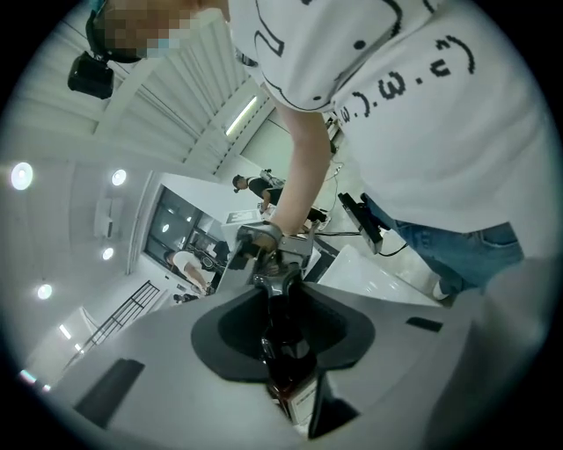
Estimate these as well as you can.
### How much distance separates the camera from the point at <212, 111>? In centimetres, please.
199.9 centimeters

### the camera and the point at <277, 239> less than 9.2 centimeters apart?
No

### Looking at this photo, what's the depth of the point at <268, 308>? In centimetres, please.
8.4 centimeters

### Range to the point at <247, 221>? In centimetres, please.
20.8 centimeters

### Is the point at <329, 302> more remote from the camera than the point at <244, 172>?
No

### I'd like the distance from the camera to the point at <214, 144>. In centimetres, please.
299.9 centimeters

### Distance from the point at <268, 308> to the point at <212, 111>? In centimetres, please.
321.8 centimeters

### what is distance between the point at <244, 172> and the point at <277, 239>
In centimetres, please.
470.1 centimeters

